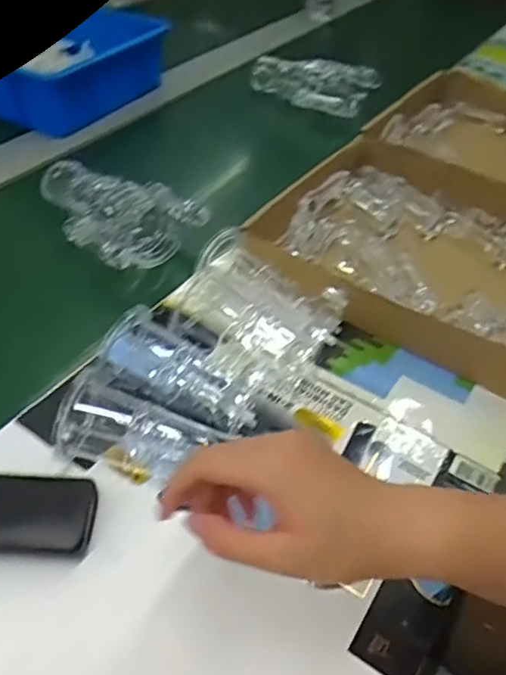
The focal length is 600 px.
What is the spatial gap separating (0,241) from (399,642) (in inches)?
22.81

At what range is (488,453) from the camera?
1.566 ft

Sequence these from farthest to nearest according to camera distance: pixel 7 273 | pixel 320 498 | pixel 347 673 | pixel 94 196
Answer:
pixel 7 273 → pixel 94 196 → pixel 347 673 → pixel 320 498

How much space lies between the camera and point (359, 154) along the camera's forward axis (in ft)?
2.448

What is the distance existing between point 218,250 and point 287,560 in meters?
0.321

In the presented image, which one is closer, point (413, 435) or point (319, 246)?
point (413, 435)

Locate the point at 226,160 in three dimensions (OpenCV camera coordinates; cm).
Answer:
(-5.5, -36.5, 123.1)

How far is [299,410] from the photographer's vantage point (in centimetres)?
50.3

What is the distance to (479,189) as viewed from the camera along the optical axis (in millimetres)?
716

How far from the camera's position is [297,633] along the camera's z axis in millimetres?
373

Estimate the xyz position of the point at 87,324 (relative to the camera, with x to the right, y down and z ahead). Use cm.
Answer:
(-19.8, -1.6, 71.1)

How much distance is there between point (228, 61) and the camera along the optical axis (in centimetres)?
130.5

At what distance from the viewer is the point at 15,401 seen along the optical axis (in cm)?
69.8

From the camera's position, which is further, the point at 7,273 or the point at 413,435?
the point at 7,273

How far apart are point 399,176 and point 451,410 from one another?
0.367m

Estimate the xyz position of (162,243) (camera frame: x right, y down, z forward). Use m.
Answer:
(-0.098, -0.102, 0.642)

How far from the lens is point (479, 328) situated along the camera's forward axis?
521mm

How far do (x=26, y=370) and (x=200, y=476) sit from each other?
457 mm

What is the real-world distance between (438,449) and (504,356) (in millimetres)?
95

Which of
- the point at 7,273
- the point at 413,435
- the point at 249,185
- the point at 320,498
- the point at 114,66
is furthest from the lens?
the point at 249,185

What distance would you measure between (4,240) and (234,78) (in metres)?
0.613

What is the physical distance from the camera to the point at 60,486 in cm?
41.5

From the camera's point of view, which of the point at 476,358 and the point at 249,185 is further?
the point at 249,185
